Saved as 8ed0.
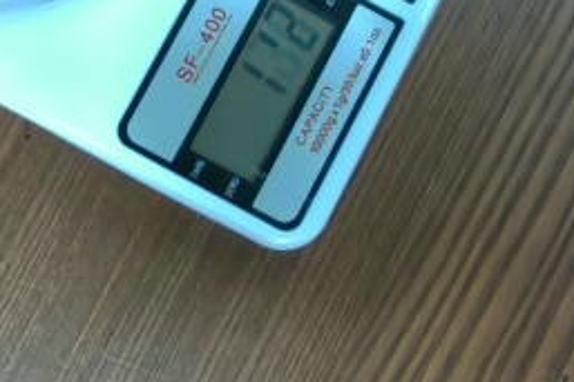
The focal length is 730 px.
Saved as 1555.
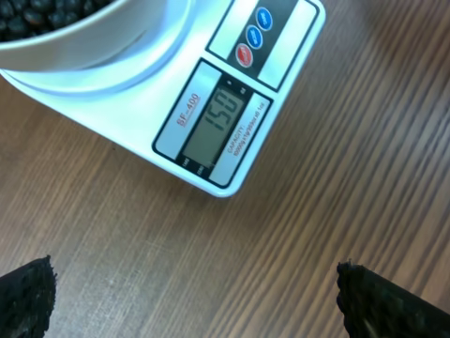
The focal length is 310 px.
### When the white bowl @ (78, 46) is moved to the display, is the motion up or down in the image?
down

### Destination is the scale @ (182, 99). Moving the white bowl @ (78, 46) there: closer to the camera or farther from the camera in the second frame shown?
farther

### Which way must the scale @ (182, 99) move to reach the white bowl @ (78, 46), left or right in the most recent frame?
left

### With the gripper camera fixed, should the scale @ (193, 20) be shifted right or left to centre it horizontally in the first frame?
right

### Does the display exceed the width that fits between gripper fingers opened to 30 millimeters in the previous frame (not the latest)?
nope

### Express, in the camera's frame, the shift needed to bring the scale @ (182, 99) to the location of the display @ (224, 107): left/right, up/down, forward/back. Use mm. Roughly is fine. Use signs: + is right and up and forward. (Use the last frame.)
(27, -4, 4)

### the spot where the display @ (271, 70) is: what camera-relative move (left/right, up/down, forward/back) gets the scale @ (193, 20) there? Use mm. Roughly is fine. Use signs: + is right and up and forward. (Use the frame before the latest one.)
(21, -13, 2)

